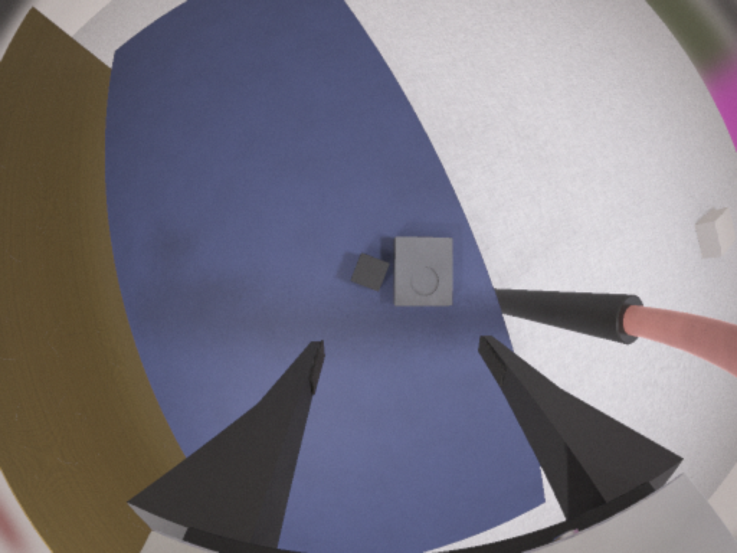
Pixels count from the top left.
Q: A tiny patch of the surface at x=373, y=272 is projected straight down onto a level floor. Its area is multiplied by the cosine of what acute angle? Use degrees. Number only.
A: 0
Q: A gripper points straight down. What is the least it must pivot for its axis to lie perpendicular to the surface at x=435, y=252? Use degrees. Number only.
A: 0
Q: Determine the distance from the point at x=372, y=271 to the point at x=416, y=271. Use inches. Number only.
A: 2.3
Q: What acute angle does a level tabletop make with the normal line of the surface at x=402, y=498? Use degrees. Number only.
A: 90
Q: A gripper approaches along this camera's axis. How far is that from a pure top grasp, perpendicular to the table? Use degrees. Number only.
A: 2
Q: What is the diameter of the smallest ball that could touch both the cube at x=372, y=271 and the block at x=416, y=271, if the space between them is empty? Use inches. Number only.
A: 0.3
